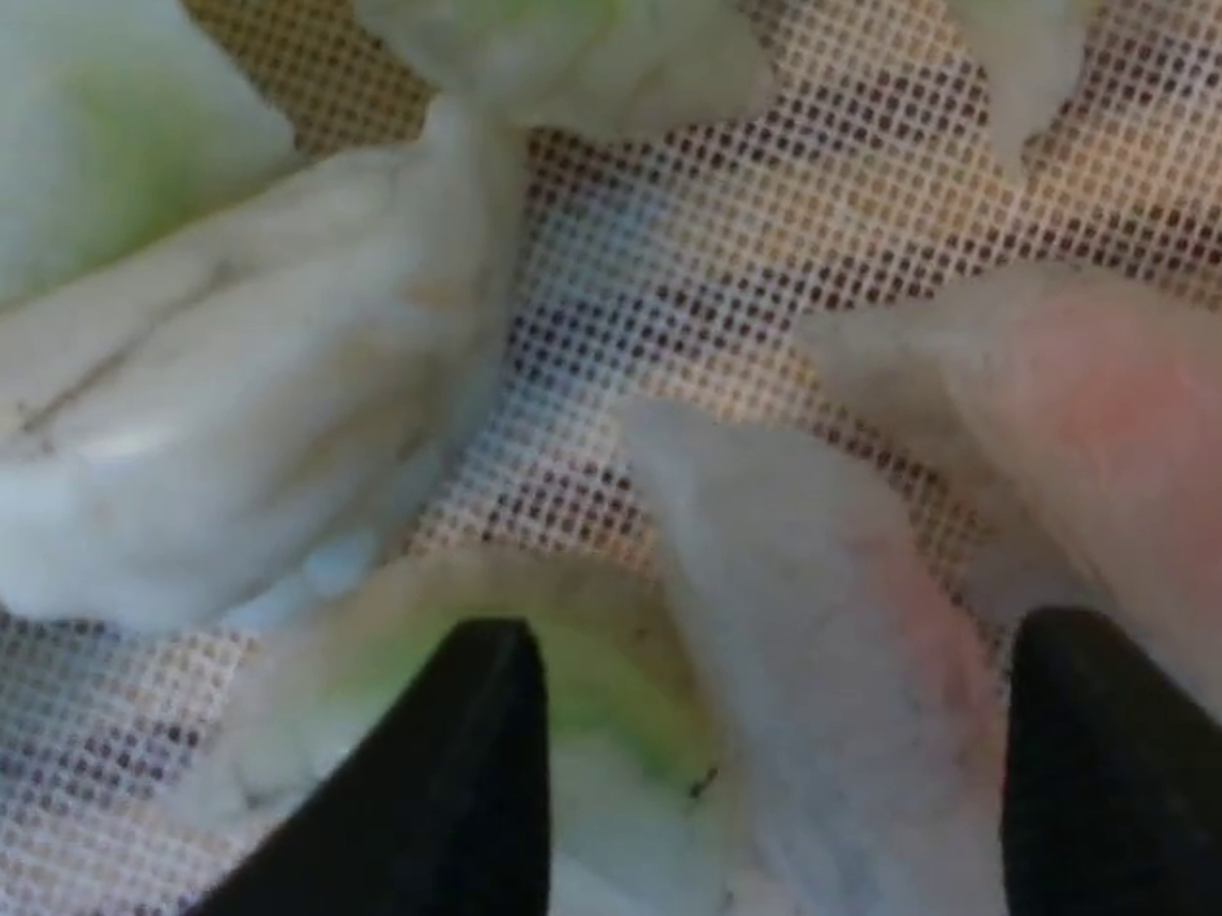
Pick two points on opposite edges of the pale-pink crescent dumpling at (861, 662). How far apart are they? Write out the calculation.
Real size ≈ 2.0 cm
Opposite edges: (717, 715), (972, 622)
Size in pixels = √((972 - 717)² + (715 - 622)²) = 271 px
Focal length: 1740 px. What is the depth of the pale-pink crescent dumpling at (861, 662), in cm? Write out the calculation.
Distance = focal length × real size / size in pixels = 1740 × 2.0 / 271 = 12.8 cm
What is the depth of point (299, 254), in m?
0.123
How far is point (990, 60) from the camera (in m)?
0.137
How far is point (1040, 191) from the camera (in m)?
0.141
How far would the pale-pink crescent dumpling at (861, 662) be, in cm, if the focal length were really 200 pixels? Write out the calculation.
Distance = focal length × real size / size in pixels = 200 × 2.0 / 271 = 1.5 cm
